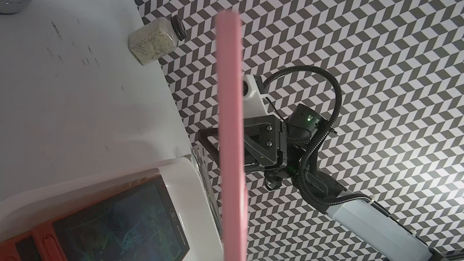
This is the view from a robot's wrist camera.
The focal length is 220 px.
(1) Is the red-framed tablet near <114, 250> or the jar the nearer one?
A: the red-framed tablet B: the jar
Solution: A
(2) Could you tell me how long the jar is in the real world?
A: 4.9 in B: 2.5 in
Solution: A
